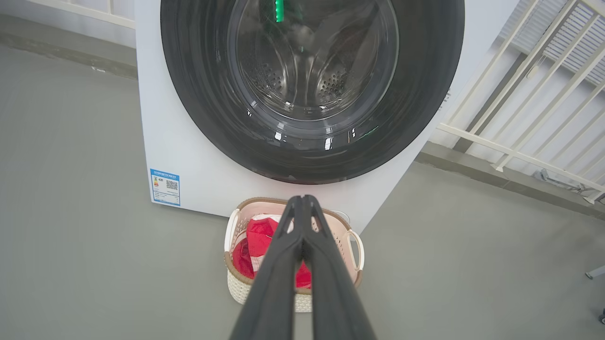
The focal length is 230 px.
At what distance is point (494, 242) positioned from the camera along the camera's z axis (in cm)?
106.0

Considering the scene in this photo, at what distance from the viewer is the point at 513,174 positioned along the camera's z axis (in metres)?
1.605

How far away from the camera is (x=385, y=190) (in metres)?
0.611

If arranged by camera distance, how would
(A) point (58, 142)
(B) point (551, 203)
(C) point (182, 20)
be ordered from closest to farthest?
(C) point (182, 20), (A) point (58, 142), (B) point (551, 203)

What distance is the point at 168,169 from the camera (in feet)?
1.845

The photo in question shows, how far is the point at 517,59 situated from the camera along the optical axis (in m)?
1.342

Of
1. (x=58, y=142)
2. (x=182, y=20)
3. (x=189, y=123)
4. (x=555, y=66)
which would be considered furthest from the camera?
(x=555, y=66)

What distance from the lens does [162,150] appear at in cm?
52.9

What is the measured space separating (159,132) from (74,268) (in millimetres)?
339

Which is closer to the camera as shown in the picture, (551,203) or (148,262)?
(148,262)

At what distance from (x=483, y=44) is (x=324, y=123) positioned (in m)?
0.328

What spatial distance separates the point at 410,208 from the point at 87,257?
44.49 inches

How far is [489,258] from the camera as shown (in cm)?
94.7

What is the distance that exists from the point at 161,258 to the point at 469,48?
2.577 feet

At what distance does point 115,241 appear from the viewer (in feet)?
1.754

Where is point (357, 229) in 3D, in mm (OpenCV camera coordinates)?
(160, 145, 709)

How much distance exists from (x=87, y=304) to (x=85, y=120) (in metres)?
0.769

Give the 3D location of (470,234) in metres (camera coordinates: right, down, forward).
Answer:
(0.756, 0.237, 1.045)

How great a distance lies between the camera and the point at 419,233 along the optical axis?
939 millimetres

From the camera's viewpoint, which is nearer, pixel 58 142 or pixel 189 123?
pixel 189 123

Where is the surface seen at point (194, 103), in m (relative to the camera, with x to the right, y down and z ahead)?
(-0.212, -0.151, 0.430)

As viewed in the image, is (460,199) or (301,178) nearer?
(301,178)

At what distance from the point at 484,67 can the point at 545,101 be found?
0.445 m
